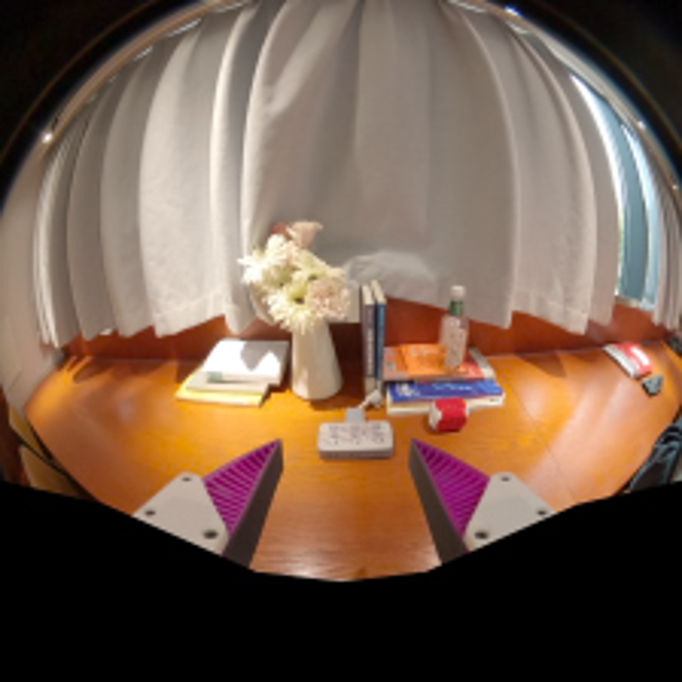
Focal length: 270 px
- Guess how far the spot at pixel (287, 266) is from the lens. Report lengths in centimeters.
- 49.1 centimeters
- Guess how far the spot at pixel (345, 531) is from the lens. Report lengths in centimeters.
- 33.3 centimeters
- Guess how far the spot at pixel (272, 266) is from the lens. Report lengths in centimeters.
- 48.0 centimeters
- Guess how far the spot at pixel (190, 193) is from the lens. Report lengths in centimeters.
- 52.7 centimeters
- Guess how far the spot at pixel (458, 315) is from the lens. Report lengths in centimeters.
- 55.1 centimeters
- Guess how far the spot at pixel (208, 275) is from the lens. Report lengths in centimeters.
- 65.2 centimeters
